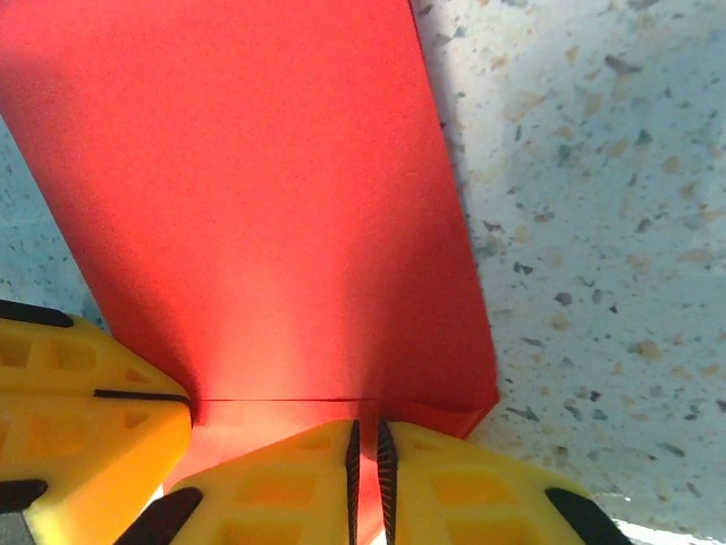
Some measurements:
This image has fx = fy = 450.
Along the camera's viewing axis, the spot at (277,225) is 86 mm out.
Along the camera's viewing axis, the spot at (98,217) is 108 mm out.
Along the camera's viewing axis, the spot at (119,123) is 95 mm out.
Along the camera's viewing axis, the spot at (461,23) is 64 mm out.
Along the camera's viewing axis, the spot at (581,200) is 65 mm out.
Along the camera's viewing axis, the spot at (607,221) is 64 mm out.
